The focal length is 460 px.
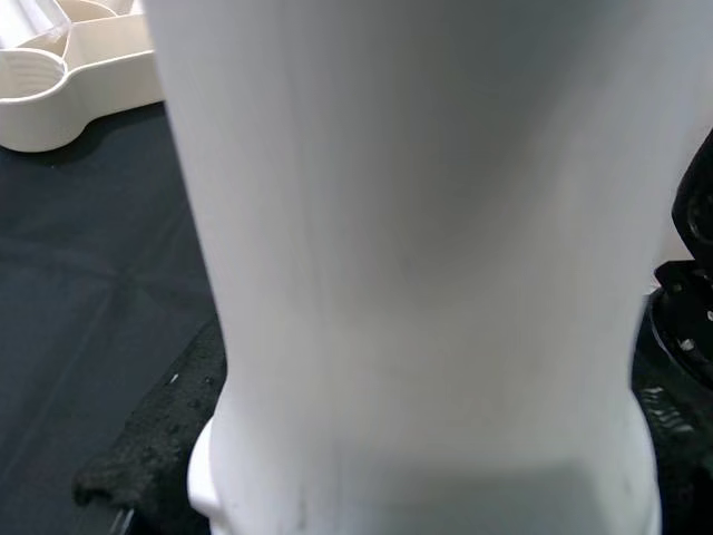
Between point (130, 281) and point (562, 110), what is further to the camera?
point (130, 281)

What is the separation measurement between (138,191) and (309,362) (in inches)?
9.87

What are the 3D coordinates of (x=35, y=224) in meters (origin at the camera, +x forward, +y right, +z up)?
(0.239, -0.171, 0.021)

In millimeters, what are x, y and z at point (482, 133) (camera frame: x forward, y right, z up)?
(39, 11, 11)

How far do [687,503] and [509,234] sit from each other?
0.167ft

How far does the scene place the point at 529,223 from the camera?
0.043 meters

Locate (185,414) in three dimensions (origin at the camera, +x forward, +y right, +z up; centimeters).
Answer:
(6.3, -2.4, -2.1)

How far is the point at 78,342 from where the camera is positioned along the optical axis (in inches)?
8.02

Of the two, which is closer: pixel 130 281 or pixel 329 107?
pixel 329 107

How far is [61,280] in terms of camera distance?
221 millimetres

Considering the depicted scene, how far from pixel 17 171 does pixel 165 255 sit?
0.356 ft

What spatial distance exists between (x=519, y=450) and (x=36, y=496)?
0.192m

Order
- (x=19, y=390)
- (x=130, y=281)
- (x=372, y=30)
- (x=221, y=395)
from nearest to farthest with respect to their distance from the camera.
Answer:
1. (x=372, y=30)
2. (x=221, y=395)
3. (x=19, y=390)
4. (x=130, y=281)

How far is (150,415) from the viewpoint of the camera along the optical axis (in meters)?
0.063

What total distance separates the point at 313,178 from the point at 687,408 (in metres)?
0.059

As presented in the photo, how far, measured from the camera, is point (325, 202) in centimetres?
4.2

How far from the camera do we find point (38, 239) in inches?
9.18

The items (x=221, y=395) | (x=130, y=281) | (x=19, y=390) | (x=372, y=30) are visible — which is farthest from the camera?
(x=130, y=281)

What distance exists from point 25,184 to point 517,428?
297 millimetres

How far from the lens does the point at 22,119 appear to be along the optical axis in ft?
0.844

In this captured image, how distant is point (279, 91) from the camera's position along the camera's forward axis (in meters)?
0.039

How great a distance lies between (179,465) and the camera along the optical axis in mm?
59

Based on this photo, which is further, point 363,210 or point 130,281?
point 130,281
